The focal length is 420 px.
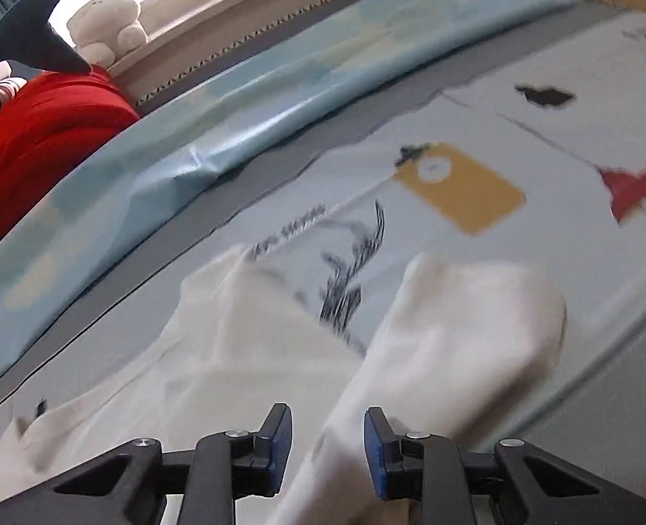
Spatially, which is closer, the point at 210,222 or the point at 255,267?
the point at 255,267

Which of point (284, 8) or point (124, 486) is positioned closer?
point (124, 486)

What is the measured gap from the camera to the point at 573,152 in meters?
0.30

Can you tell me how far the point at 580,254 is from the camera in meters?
0.24

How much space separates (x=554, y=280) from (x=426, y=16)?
1.908ft

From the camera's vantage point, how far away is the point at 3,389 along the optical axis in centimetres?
41.8

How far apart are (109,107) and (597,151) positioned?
659mm

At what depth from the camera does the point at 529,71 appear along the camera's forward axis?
1.366 feet

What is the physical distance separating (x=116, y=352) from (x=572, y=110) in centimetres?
49.1

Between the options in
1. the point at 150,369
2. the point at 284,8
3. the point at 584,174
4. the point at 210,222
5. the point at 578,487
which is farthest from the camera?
the point at 284,8

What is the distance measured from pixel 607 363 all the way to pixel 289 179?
33.6 centimetres

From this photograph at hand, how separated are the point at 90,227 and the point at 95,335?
18.2cm

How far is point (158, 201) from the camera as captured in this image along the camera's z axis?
478 millimetres

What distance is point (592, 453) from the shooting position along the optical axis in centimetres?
16.1

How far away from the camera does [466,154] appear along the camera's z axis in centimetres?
35.1

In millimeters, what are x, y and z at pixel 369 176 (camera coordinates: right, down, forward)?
(42, -78, 380)

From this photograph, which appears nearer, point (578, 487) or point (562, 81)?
point (578, 487)

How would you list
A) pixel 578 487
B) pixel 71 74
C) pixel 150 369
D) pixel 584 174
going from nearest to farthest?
1. pixel 578 487
2. pixel 584 174
3. pixel 150 369
4. pixel 71 74

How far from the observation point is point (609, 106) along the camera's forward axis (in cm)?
32.7

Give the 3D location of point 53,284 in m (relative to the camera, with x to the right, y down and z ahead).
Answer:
(-0.354, 0.019, 0.479)

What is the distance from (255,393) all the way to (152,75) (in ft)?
3.44

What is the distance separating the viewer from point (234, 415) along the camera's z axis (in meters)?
0.22

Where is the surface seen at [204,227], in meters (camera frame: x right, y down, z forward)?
(-0.125, -0.038, 0.438)
